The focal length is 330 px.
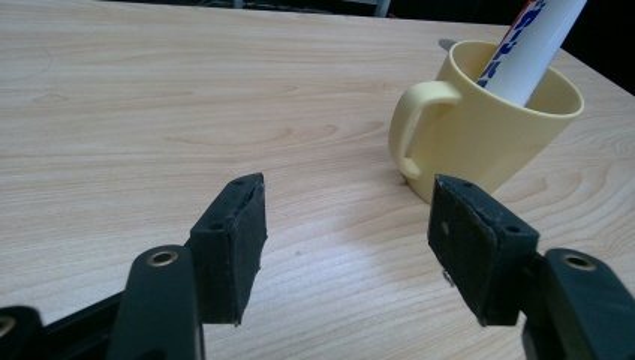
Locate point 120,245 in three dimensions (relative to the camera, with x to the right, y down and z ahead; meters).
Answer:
(-0.113, 0.037, 0.185)

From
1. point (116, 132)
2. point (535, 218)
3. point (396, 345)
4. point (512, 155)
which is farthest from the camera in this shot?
point (535, 218)

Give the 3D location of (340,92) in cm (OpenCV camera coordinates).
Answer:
(2.4, -9.1, 33.6)

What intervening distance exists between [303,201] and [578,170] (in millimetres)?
292

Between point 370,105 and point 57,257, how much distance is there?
0.276 meters

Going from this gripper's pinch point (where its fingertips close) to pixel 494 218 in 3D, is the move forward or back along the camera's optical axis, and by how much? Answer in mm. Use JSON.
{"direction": "back", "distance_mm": 39}

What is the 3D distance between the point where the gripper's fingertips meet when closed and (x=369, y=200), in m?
0.136

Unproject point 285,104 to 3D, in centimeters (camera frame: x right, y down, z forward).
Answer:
(-3.0, -7.1, 30.3)

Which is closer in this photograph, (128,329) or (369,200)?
(128,329)

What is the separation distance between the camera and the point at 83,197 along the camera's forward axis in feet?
0.658

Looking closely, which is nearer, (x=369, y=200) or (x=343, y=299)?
(x=343, y=299)

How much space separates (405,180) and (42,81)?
0.994 ft

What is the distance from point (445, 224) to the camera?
9.2cm

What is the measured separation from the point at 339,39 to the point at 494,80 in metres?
0.251

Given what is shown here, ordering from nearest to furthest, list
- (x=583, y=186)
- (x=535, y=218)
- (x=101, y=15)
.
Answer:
(x=535, y=218) < (x=583, y=186) < (x=101, y=15)

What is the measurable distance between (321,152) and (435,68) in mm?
241

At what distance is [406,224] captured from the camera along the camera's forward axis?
0.782ft

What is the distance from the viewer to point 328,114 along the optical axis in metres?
0.306

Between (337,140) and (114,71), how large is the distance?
20.6 centimetres

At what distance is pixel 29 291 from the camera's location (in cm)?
16.1

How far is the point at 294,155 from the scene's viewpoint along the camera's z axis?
26.1cm

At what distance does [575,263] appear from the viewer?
0.064m

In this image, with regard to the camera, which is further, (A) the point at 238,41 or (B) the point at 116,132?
(A) the point at 238,41

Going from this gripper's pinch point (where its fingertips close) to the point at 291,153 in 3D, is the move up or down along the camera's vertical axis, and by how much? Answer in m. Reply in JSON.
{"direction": "up", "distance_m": 0.029}

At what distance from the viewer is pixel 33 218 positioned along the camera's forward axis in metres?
0.185

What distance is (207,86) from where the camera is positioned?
0.975 ft

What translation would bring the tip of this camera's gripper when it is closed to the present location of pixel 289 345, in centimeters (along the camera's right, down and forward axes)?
(-2.4, 7.9, 5.6)
